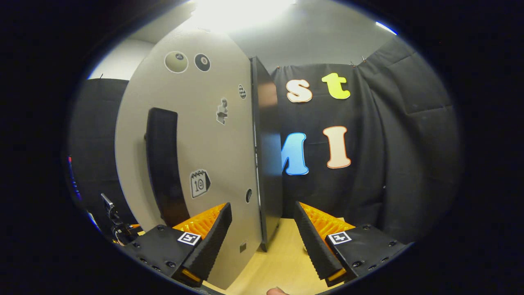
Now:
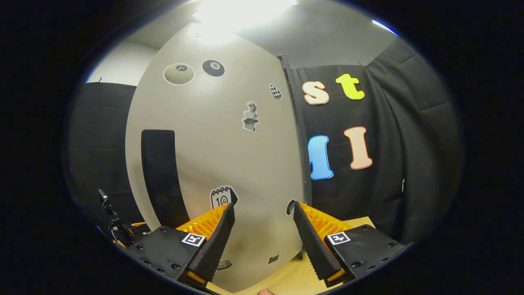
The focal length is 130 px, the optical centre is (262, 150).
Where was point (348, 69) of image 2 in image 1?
[337, 68]
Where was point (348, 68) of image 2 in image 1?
[337, 67]
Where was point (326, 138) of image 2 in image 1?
[303, 136]
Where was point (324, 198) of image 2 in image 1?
[296, 195]
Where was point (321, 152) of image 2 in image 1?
[298, 148]
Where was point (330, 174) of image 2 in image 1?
[305, 171]
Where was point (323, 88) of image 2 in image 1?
[307, 87]
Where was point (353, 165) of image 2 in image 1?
[329, 164]
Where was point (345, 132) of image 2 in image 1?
[324, 131]
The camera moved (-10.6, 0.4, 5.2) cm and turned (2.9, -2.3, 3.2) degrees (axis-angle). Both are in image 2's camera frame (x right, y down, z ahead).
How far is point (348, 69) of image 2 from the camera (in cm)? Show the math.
Same point in image 1: (337, 68)
Lens distortion: too large to triangulate
Estimated depth ≈ 69.6 cm
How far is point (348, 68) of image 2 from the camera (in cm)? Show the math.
Same point in image 1: (337, 67)
Lens distortion: too large to triangulate
Estimated depth ≈ 69.5 cm
